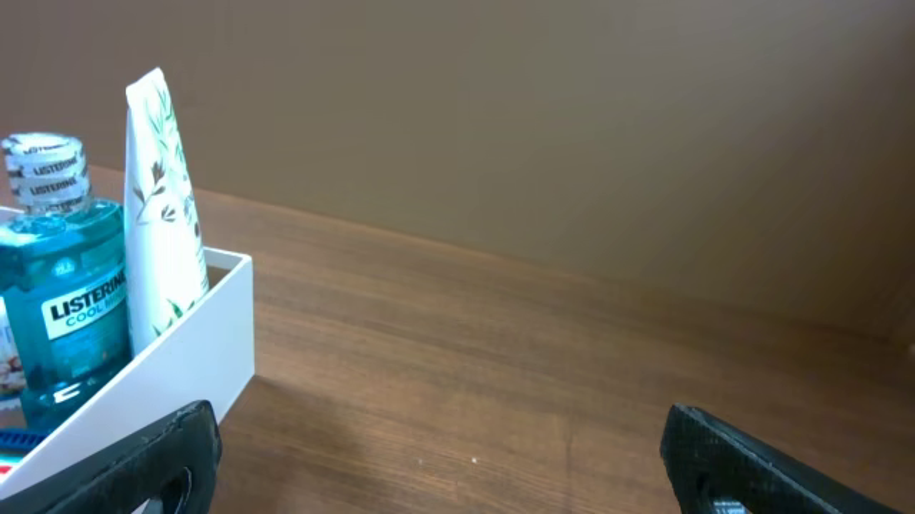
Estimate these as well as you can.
### What's the approach distance from the fingertips to the box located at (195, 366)? A rough figure will do.
Roughly 14 cm.

### Need the left-right offset of the box wrt the fingertips. A rough figure will do.
That's 15 cm left.

### Does the end effector need a leftward or rightward shift to align with the bottle located at (62, 240)?
Left.

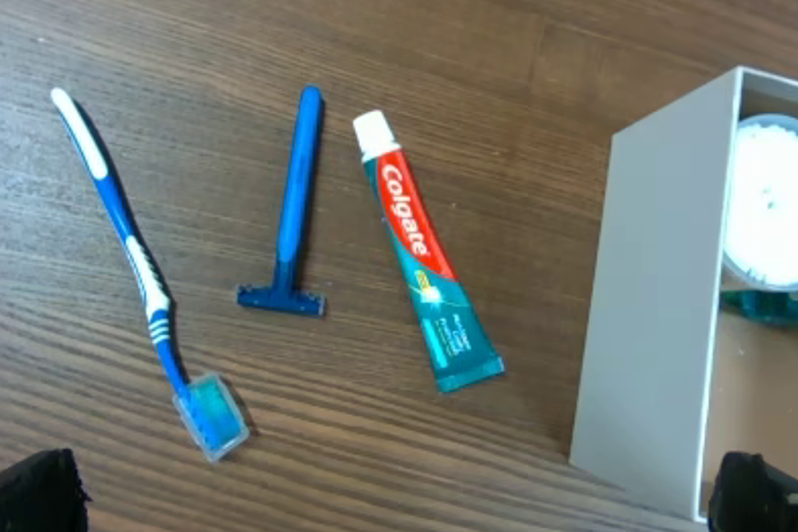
### What's the approach distance from the fingertips to the blue razor located at (279, 297)? A rough figure will do.
Roughly 20 cm.

### Need the left-right offset of the blue toothbrush located at (202, 399) wrt the fingertips. A rough figure will do.
That's 9 cm left.

### Does the end effector need a leftward or rightward shift to align with the toothpaste tube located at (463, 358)?
Right.

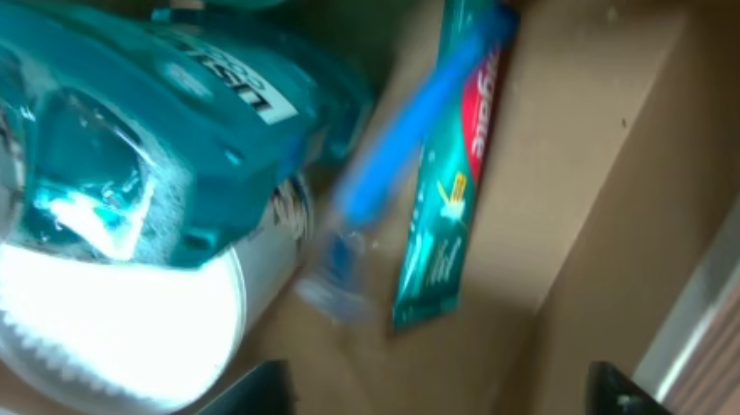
### What's the approach distance from the fingertips to the toothpaste? A rough figure will do.
Roughly 11 cm.

### Need the left-right offset of the box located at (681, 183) wrt the fingertips. A rough figure will do.
That's 7 cm right.

